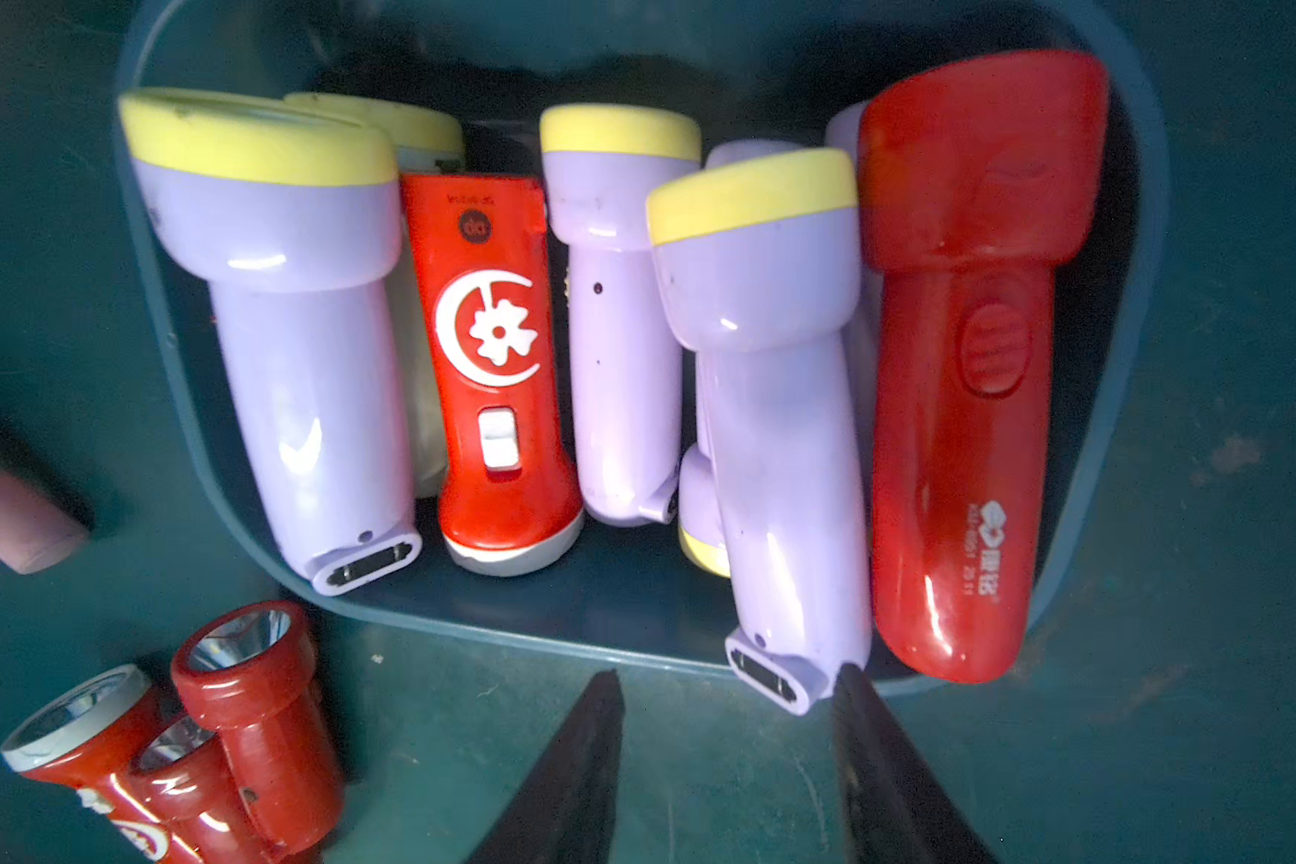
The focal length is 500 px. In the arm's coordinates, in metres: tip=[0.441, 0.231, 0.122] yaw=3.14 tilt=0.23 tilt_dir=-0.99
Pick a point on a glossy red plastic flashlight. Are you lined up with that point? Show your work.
Glossy red plastic flashlight: pixel (982, 137)
Going straight down, the gripper lands at: (746, 611)
Error right in the picture: about 0.040 m
Error up in the picture: about 0.097 m
Picture right, in the arm's axes = (cos(yaw), sin(yaw)) = (cos(3.14), sin(3.14)) = (-1.000, 0.002)
Picture up, in the arm's axes = (-sin(yaw), cos(yaw)) = (-0.002, -1.000)
Move = error right * picture right + error up * picture up = 0.040 * (-1.000, 0.002) + 0.097 * (-0.002, -1.000) = (-0.040, -0.097) m
Goal = tip + move = (0.441, 0.231) + (-0.040, -0.097) = (0.401, 0.134) m
Length of the move = sqrt((-0.040)^2 + (-0.097)^2) = 0.105 m
Lined up (within 0.02 m)? 0.105 >= 0.02, so no
